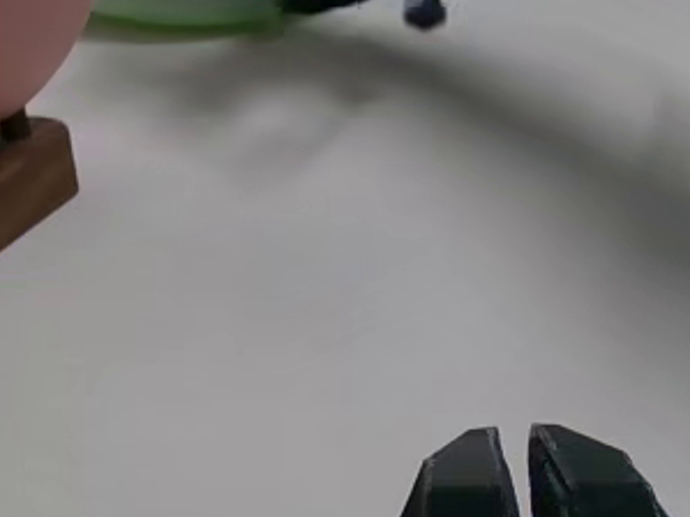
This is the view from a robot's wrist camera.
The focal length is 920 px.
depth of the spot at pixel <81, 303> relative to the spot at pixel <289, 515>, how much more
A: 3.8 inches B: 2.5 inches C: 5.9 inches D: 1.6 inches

B

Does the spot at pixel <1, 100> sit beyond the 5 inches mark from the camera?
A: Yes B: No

A

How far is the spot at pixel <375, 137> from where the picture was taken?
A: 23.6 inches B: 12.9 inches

B

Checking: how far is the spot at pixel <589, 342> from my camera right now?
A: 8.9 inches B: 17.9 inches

A

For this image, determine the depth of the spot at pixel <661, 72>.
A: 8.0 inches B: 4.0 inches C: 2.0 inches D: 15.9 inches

D

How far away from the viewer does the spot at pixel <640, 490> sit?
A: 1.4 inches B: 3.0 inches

B

